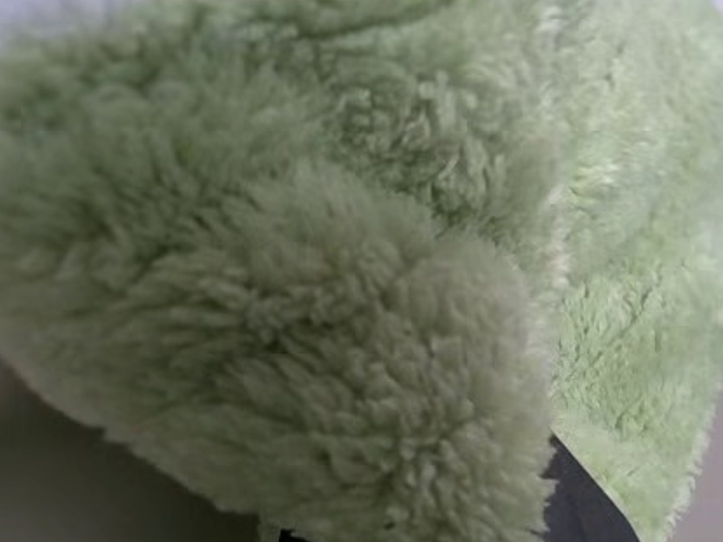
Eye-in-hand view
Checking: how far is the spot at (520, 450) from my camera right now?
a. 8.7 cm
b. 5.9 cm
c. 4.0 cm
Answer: b
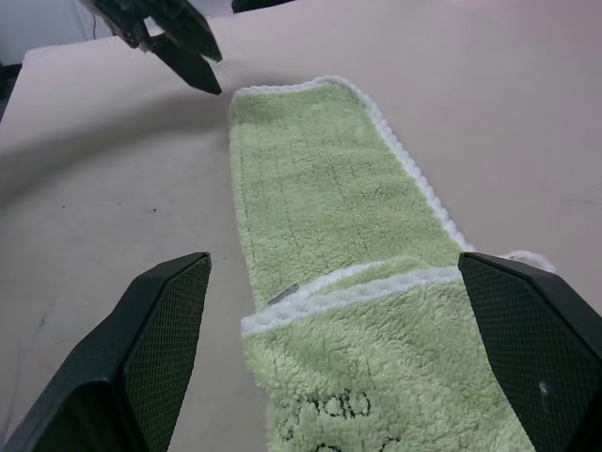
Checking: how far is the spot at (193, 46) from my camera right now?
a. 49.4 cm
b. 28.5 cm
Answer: b
